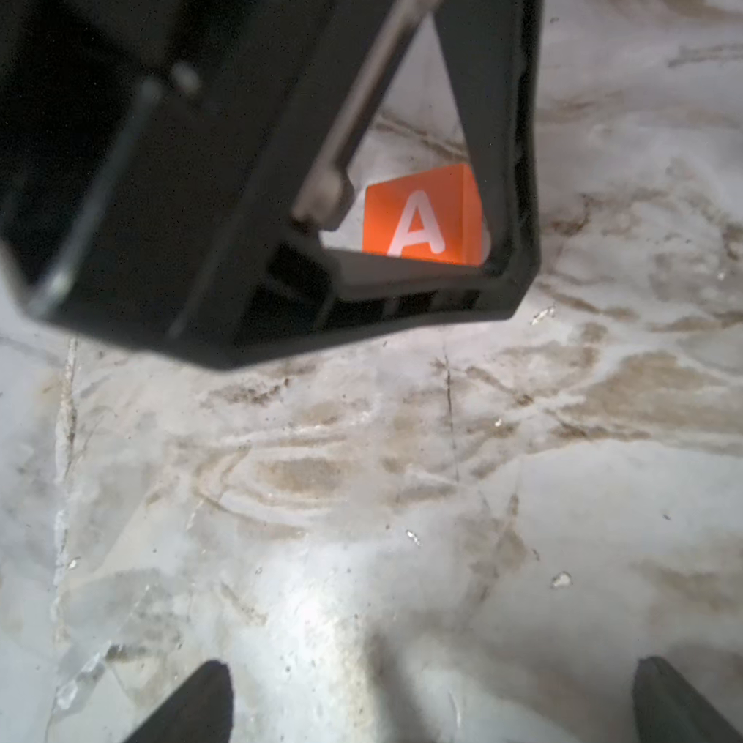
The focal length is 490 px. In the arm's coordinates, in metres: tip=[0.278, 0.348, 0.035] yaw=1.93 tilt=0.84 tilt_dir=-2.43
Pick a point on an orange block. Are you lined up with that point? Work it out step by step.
Orange block: at (422, 208)
Spot straight below the gripper: (466, 671)
Error right in the image ≈ -0.005 m
Error up in the image ≈ 0.103 m
Image right, in the arm's axes = (cos(yaw), sin(yaw)) = (cos(1.93), sin(1.93)) = (-0.352, 0.936)
Image up, in the arm's axes = (-sin(yaw), cos(yaw)) = (-0.936, -0.352)
Move = error right · image right + error up · image up = -0.005 · (-0.352, 0.936) + 0.103 · (-0.936, -0.352) = (-0.095, -0.041) m
Target = tip + move = (0.278, 0.348) + (-0.095, -0.041) = (0.183, 0.307) m
Distance to move = √((-0.095)² + (-0.041)²) = 0.103 m
Lined up (within 0.02 m)? 0.103 ≥ 0.02, so no
